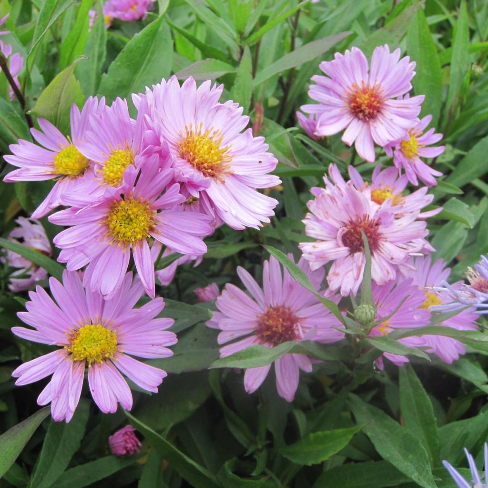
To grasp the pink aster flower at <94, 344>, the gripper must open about 4 cm.
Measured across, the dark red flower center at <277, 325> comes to 1 cm.
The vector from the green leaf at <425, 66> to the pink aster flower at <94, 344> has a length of 13 cm.
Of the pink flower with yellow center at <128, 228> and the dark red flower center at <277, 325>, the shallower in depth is the pink flower with yellow center.
